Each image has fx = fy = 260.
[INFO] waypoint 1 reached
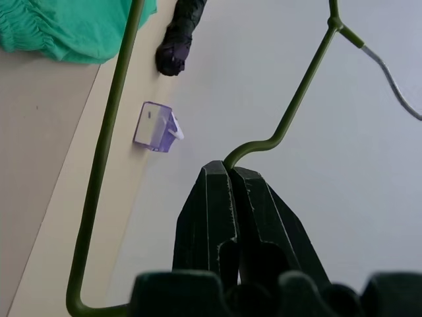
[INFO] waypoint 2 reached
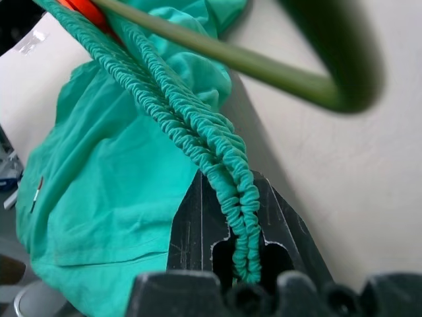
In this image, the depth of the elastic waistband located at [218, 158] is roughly 7.1 centimetres.
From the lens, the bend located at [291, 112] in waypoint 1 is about 10.8 centimetres away.
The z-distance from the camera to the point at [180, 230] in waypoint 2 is 6.3 centimetres.
